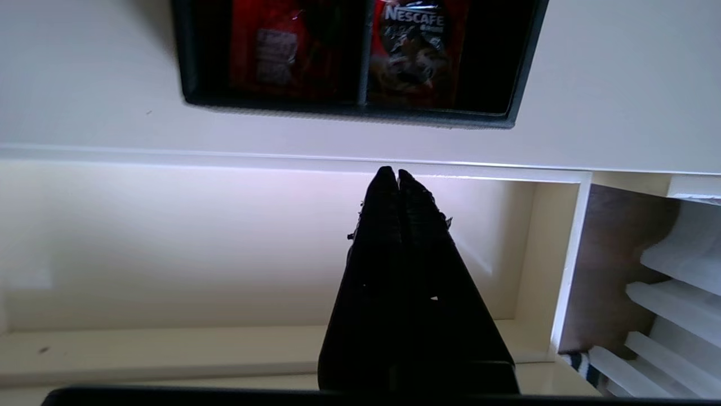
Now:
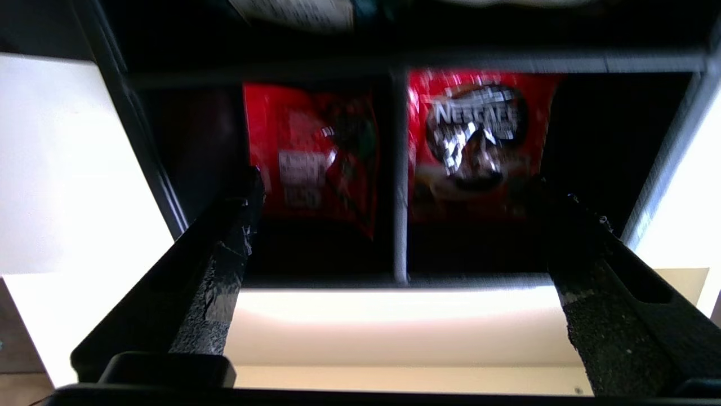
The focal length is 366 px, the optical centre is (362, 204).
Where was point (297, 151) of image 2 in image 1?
[274, 30]
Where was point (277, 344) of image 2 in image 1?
[204, 300]
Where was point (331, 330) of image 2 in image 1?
[264, 282]
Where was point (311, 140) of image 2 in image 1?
[287, 20]
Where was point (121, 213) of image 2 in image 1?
[91, 73]
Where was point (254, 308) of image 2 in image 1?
[185, 257]
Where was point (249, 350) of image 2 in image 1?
[172, 307]
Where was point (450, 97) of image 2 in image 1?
[397, 1]
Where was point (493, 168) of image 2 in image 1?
[425, 66]
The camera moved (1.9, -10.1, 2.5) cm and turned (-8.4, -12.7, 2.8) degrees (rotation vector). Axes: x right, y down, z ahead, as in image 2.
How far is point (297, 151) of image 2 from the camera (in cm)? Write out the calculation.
Match in image 1: (274, 30)
Lens distortion: small
Without the rotation = (274, 30) rotated by (8.4, 12.7, -2.8) degrees = (343, -31)
Parallax in y = -31 − 151 = -182 px
Pixels from centre = -31 − 204 = -235 px
Depth = (focal length × move down − pixels from centre × move ahead) ÷ parallax = (366 × (-10.1) − (-235) × 2.5) ÷ (-182) = (-3696.6 − (-587.5)) ÷ (-182) = -3109.1 ÷ (-182) = 17.1 cm
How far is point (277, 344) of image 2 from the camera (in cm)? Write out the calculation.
Match in image 1: (204, 300)
Lens distortion: small
Without the rotation = (204, 300) rotated by (8.4, 12.7, -2.8) degrees = (299, 245)
Parallax in y = 245 − 344 = -99 px
Pixels from centre = 245 − 204 = 41 px
Depth = (focal length × move down − pixels from centre × move ahead) ÷ parallax = (366 × (-10.1) − 41 × 2.5) ÷ (-99) = (-3696.6 − 102.5) ÷ (-99) = -3799.1 ÷ (-99) = 38.4 cm
